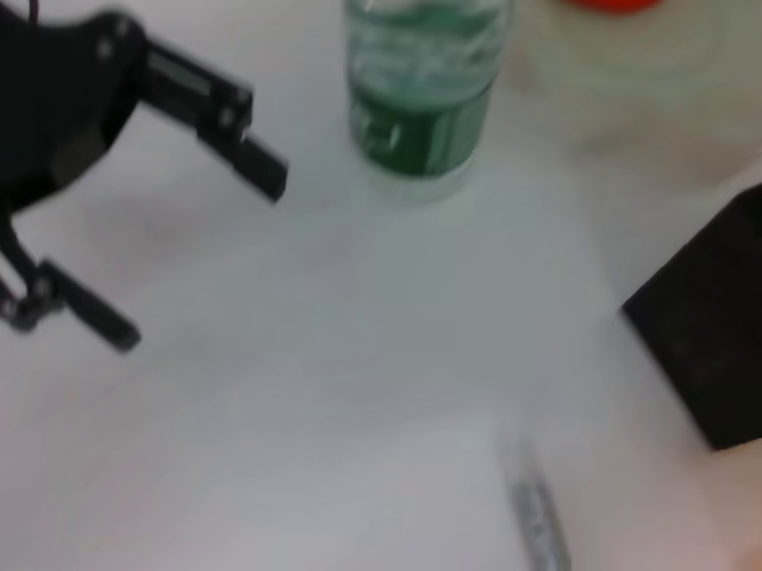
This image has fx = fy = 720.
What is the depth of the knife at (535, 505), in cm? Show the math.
Real size ≈ 1.6 cm
Endpoints: (514, 513), (553, 500)
Apparent size = sqrt((553 - 514)^2 + (513 - 500)^2) = 41 px
Depth = focal length * real size / apparent size = 720 * 1.6 / 41 = 28.1 cm
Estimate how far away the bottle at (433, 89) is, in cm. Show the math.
Real size ≈ 5.3 cm
Endpoints: (349, 89), (491, 89)
Apparent size = 491 - 349 = 142 px
Depth = focal length * real size / apparent size = 720 * 5.3 / 142 = 26.9 cm
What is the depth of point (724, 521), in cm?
29.2
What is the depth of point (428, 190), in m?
0.32
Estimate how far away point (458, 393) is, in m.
0.31
